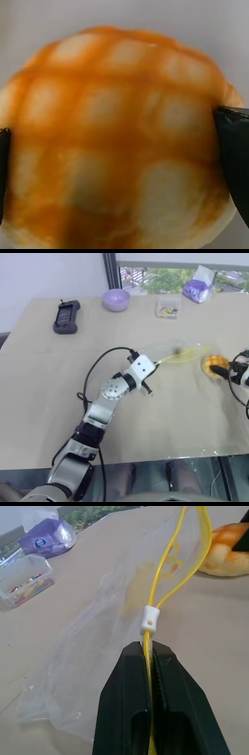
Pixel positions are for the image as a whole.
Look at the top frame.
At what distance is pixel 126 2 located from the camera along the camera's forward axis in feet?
0.493

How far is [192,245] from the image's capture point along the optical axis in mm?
90

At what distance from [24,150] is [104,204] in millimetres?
28

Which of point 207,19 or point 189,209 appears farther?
point 207,19

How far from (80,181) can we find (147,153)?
1.9 cm

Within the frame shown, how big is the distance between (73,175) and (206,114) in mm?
42

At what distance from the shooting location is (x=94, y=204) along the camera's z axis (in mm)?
78

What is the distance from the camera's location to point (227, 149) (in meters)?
0.089

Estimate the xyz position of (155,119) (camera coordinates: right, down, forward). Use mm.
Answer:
(8, -1, 84)

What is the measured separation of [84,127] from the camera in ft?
0.266

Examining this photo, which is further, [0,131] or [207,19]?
[207,19]

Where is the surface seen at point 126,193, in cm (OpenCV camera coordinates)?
(0.0, 1.7, 7.8)

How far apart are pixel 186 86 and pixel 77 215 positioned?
47 millimetres

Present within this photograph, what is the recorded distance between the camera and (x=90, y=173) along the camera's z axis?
7.8cm

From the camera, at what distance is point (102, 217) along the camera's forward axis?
0.078 metres

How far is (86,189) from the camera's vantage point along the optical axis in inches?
3.06
